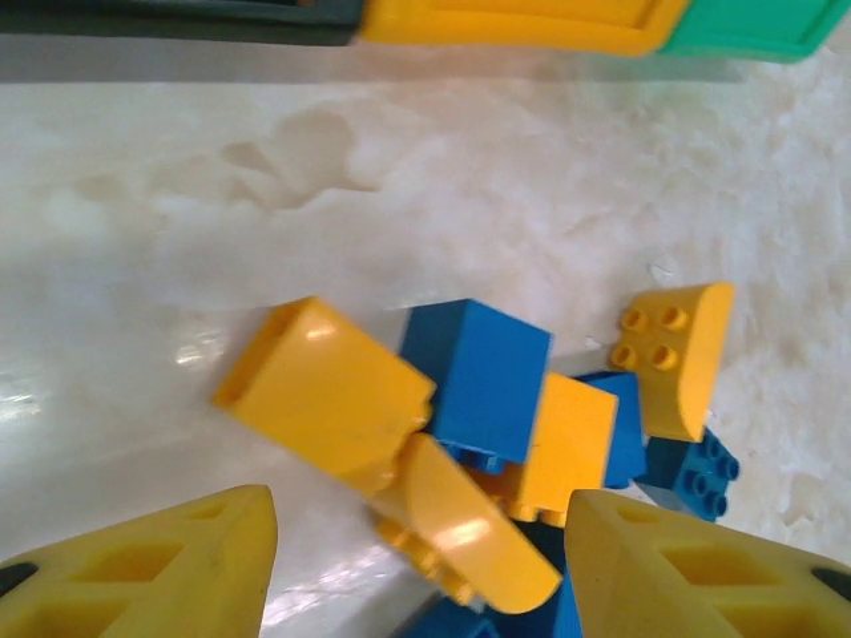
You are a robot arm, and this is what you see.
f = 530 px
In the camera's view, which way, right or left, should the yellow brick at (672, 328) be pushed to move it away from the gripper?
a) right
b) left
a) right
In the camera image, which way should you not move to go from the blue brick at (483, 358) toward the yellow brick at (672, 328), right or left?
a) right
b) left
b) left
